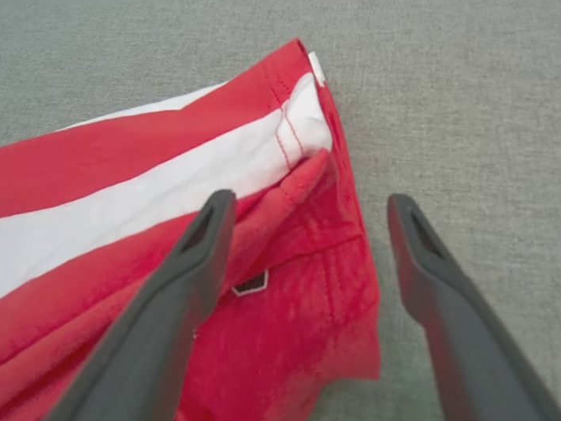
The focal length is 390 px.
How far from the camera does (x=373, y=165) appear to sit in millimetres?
157

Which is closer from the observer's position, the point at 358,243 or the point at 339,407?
the point at 339,407

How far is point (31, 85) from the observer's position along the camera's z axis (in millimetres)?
235

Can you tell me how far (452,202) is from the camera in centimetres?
14.3

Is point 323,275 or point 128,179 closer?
point 323,275

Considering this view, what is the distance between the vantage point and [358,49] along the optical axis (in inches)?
7.35

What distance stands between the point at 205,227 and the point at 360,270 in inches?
2.81

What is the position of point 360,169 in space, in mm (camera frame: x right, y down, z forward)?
(33, -17, 157)

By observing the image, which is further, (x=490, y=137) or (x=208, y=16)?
(x=208, y=16)

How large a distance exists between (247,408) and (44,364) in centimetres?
7.4

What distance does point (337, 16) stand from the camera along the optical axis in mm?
202

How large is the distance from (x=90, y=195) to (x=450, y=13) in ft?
0.655

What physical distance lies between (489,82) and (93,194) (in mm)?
188

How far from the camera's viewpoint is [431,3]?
0.192 m

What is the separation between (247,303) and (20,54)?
0.773ft

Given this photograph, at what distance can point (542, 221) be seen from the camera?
0.434 ft

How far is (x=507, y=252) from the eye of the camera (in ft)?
0.431

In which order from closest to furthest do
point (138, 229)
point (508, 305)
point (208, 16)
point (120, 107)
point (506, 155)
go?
1. point (508, 305)
2. point (506, 155)
3. point (138, 229)
4. point (120, 107)
5. point (208, 16)

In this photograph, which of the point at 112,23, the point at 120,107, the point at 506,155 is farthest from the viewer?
the point at 112,23

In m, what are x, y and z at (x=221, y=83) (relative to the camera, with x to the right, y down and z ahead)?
(-0.030, -0.066, 0.197)

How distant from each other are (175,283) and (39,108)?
0.198 m

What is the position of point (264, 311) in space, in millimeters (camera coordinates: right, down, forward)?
(-6, 37, 146)

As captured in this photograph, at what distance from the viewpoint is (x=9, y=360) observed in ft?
0.488
